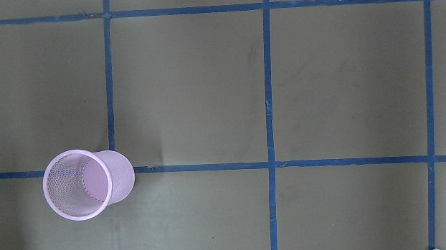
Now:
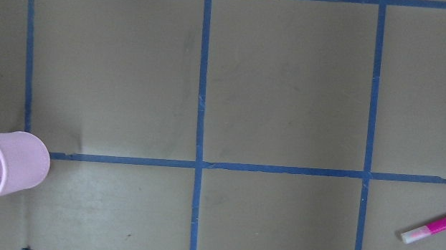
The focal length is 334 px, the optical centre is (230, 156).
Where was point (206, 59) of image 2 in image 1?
[269, 67]
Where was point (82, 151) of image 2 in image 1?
[163, 163]
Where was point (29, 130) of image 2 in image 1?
[114, 148]
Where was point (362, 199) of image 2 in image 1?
[430, 181]
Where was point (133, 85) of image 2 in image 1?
[205, 98]
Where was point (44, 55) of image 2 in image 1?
[123, 80]
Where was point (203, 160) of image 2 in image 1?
[275, 160]
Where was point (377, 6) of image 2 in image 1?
[422, 2]
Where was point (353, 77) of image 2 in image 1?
[407, 69]
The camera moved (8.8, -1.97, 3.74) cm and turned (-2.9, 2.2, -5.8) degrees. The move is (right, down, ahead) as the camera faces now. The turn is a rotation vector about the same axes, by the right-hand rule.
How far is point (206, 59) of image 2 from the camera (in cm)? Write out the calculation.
In image 1: (269, 67)
Lens distortion: small
With the camera's turn undone = (269, 67) rotated by (2.9, -2.2, 5.8) degrees = (266, 53)
Disparity in x = 266 - 206 = 60 px
Pixels from centre = 266 - 230 = 36 px
Depth = (focal length * move right - pixels from centre * move ahead) / disparity = (334 * 8.8 - 36 * 3.74) / 60 = (2939.2 - 134.64) / 60 = 2804.56 / 60 = 46.7 cm
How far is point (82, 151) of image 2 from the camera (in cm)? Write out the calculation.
In image 1: (163, 163)
Lens distortion: small
With the camera's turn undone = (163, 163) rotated by (2.9, -2.2, 5.8) degrees = (150, 139)
Disparity in x = 150 - 82 = 68 px
Pixels from centre = 150 - 230 = -80 px
Depth = (focal length * move right - pixels from centre * move ahead) / disparity = (334 * 8.8 - (-80) * 3.74) / 68 = (2939.2 - (-299.2)) / 68 = 3238.4 / 68 = 47.6 cm
